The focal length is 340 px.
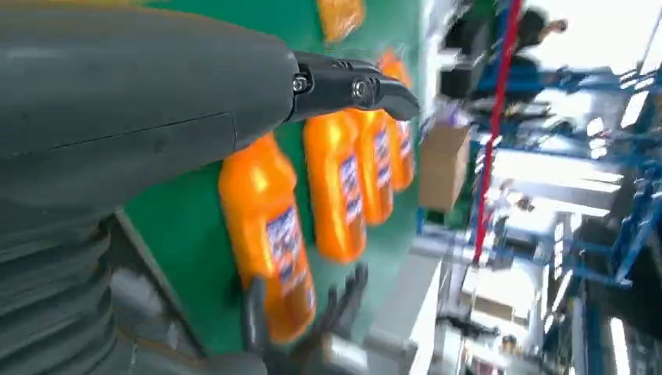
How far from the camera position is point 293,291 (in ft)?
1.321

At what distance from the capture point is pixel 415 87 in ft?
2.931

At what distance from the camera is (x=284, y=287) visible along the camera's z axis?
1.278ft

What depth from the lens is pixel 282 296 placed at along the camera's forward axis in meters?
0.392
